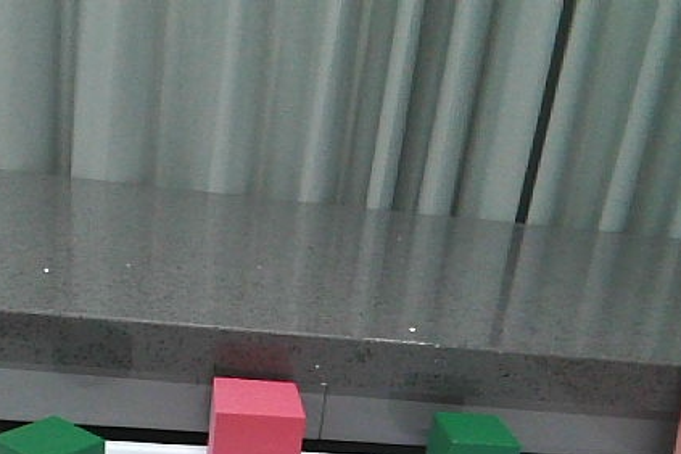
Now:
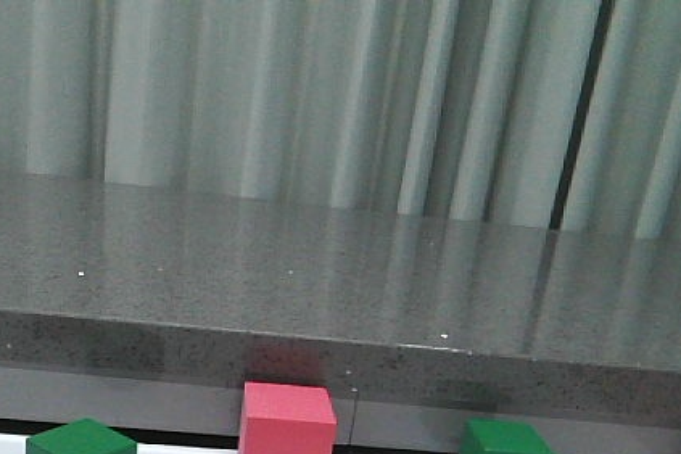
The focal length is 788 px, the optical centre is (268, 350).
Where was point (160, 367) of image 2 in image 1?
[128, 364]
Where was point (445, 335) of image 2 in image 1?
[413, 329]
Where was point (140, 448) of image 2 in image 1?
[108, 445]
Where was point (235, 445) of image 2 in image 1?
[205, 441]
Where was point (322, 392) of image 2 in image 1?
[292, 386]
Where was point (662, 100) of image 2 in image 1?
[625, 95]
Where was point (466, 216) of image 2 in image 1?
[434, 210]
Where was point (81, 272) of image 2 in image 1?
[47, 269]
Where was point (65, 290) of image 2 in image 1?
[30, 287]
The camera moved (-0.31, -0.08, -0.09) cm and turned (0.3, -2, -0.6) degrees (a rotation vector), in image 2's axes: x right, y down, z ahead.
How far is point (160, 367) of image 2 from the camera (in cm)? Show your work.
Same point in image 1: (128, 364)
Lens distortion: small
With the camera's turn undone = (128, 364) rotated by (-0.3, 2, 0.6) degrees = (156, 367)
Parallax in x = 156 − 160 = -4 px, too small to triangulate
Depth by eye ≈ 57.5 cm
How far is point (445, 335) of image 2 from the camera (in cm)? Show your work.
Same point in image 1: (413, 329)
Lens distortion: small
With the camera's turn undone = (413, 329) rotated by (-0.3, 2, 0.6) degrees = (442, 335)
Parallax in x = 442 − 445 = -3 px, too small to triangulate
Depth by eye ≈ 61.2 cm
